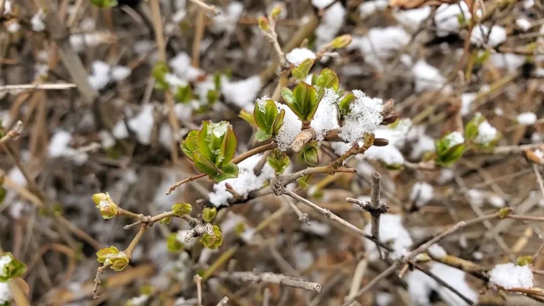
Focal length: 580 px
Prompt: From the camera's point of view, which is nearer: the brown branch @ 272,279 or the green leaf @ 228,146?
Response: The green leaf.

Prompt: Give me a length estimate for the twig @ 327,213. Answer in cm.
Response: 4.7 centimetres.

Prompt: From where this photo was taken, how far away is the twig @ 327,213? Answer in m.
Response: 0.207 metres.

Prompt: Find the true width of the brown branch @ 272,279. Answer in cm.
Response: 0.4 centimetres.

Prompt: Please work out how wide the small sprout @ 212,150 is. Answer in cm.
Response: 2.0 centimetres.

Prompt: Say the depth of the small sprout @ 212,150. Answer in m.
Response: 0.193 metres.

